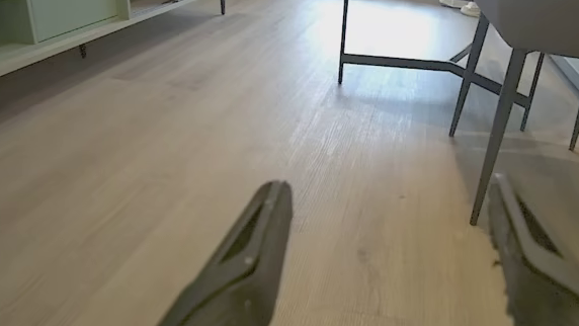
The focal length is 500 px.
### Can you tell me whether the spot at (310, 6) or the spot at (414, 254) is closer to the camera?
The spot at (414, 254) is closer to the camera.

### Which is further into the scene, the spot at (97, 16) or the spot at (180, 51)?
The farther one is the spot at (180, 51).

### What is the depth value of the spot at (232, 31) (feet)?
Estimated at 8.4ft.

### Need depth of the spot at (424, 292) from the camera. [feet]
Close to 3.0ft.

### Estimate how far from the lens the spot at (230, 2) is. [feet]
Somewhere near 10.5ft.

